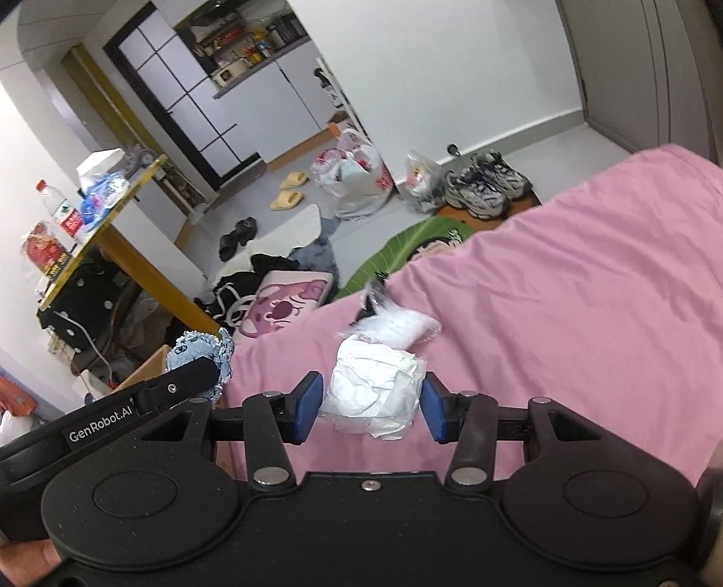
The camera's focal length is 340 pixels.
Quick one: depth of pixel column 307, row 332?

0.378 m.

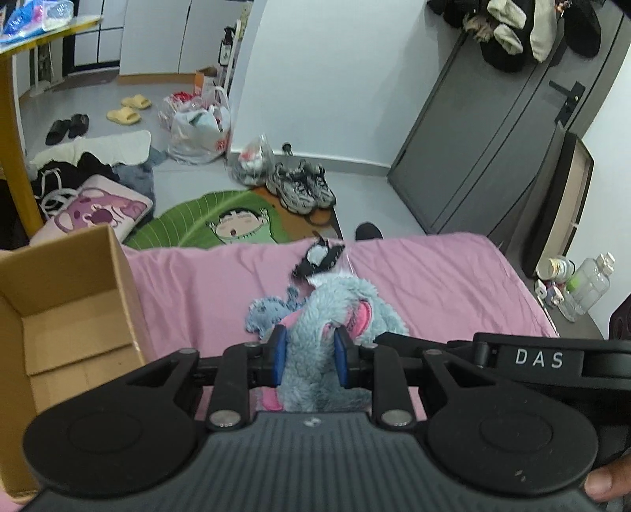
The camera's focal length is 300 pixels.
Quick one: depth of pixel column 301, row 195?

1.100 m.

